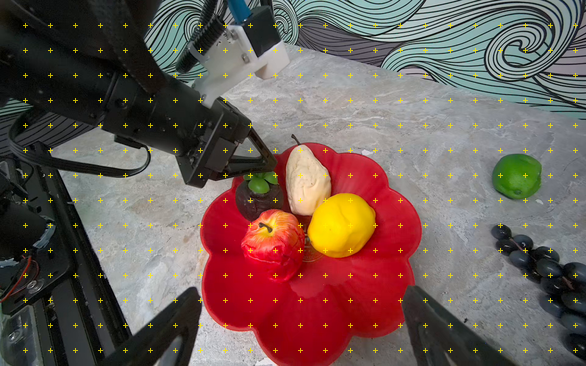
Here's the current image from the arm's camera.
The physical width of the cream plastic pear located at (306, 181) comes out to 6.0 cm.
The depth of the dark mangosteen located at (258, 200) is 24.7 cm.
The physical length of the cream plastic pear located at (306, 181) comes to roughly 8.6 cm.
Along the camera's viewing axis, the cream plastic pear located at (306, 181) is 26.3 cm out.
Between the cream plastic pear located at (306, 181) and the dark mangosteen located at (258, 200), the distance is 6.4 cm.
